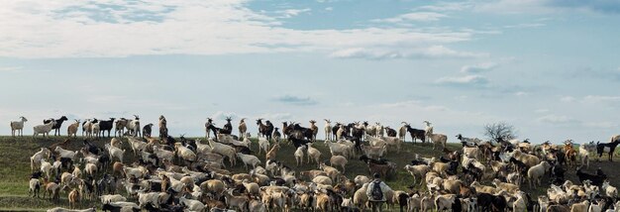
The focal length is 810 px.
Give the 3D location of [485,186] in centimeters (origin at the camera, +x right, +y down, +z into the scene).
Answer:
(779, 358, 3606)

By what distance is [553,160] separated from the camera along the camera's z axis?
4231cm

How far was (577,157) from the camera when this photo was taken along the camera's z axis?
46.2m

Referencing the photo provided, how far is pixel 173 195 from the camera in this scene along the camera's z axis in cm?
3191

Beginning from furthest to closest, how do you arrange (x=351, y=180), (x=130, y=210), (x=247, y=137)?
(x=247, y=137) > (x=351, y=180) > (x=130, y=210)

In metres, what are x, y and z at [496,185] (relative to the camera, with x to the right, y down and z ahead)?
(8.47, 3.62, 36.91)

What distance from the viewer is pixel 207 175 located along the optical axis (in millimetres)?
36031

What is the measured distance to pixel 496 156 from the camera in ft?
142

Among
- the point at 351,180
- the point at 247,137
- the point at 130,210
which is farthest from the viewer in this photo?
the point at 247,137

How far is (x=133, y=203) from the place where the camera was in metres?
30.4

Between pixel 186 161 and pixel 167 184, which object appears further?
pixel 186 161

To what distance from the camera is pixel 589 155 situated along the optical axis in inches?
1869

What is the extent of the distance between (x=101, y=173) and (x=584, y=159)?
25798 mm

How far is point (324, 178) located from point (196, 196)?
704cm

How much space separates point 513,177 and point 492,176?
1541 millimetres

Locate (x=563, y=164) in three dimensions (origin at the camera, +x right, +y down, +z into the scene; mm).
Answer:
(13895, 3236, 44688)

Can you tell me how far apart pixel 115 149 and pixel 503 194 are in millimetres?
19881

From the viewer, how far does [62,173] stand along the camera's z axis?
37.2 meters

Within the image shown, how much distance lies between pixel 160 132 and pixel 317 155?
10.6 metres

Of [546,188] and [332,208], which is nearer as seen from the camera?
[332,208]

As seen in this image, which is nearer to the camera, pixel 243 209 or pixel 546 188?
pixel 243 209

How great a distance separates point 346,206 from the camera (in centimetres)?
3105

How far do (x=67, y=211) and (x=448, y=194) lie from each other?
14.5 m
